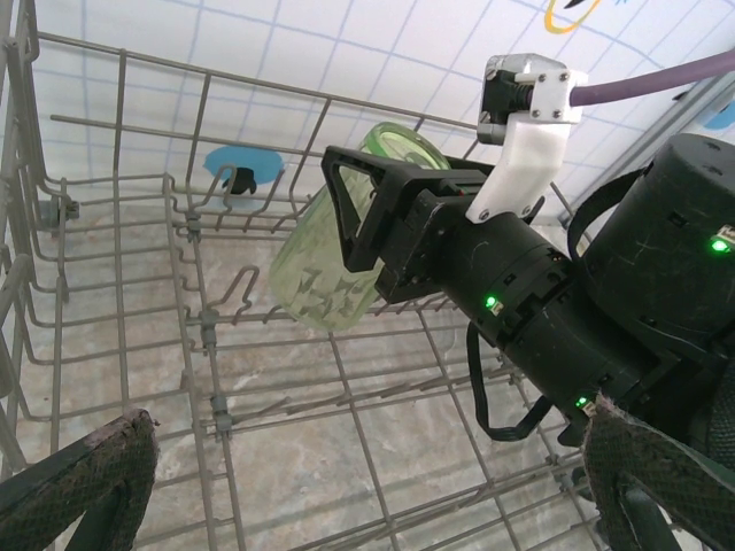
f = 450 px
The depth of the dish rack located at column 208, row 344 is 36.0 cm.
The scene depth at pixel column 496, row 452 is 45.7 cm.
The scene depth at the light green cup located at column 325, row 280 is 31.8 cm.
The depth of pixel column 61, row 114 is 39.5 cm.
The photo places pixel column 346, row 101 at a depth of 46.0 cm.
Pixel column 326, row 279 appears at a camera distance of 31.7 cm.
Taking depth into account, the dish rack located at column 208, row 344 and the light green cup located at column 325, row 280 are 11.8 cm apart.
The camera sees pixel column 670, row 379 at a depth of 17.2 cm.
